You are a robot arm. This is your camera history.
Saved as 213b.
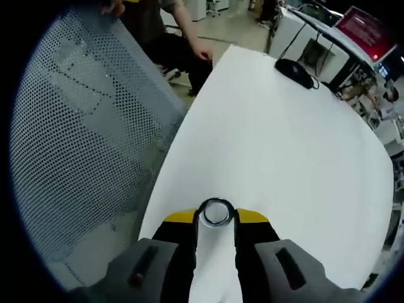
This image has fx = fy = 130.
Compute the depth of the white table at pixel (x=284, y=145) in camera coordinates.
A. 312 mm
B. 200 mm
B
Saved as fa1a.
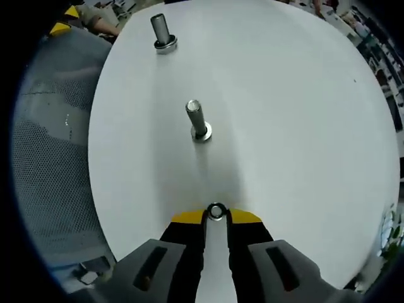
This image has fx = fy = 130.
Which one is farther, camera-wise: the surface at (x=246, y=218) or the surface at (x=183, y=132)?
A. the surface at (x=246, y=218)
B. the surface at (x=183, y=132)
B
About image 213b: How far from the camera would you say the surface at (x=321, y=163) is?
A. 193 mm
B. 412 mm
A
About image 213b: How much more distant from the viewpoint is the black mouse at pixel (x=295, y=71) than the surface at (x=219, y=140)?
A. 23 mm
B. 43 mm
B
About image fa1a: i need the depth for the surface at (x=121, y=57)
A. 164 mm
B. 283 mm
A
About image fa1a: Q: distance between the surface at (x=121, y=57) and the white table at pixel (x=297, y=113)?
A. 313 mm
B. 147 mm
A
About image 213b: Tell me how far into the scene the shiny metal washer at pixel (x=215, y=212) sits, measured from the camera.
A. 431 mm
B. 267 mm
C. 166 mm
C
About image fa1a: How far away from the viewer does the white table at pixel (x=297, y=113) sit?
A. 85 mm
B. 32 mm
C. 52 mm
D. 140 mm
D
